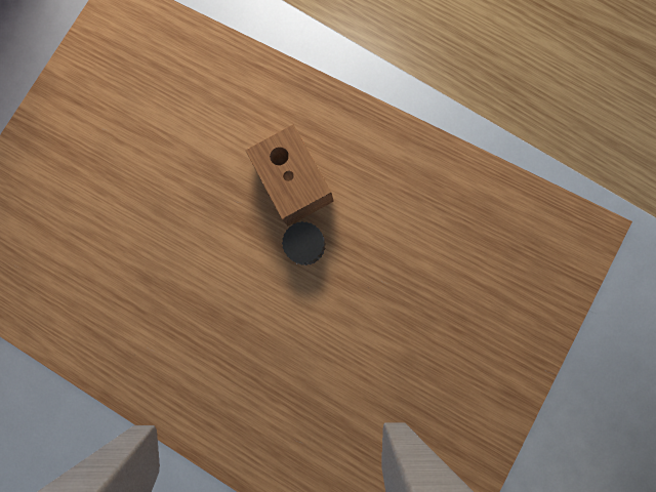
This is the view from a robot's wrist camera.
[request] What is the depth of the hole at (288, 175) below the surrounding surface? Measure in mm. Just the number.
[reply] 5
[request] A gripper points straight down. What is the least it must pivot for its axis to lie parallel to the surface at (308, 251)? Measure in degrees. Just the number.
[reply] 90
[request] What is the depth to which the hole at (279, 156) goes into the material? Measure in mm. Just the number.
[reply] 29
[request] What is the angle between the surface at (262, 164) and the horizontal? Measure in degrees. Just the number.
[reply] 0
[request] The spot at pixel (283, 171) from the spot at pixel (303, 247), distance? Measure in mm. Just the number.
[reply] 82
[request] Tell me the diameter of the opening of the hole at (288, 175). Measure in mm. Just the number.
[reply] 11
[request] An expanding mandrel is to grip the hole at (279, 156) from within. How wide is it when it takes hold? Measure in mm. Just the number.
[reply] 20
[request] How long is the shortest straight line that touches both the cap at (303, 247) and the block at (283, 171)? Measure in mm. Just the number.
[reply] 6
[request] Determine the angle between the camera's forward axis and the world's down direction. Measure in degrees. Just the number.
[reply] 10
